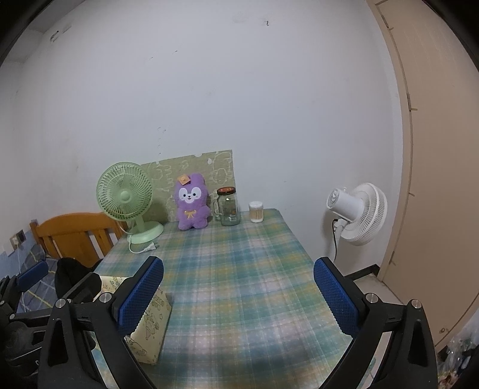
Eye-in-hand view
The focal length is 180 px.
Q1. Which side of the frame should the arm head for if it wants to avoid the green desk fan: left or right?
A1. right

Q2. Does dragging the green desk fan leftward take it away from the middle of the image?
A2. yes

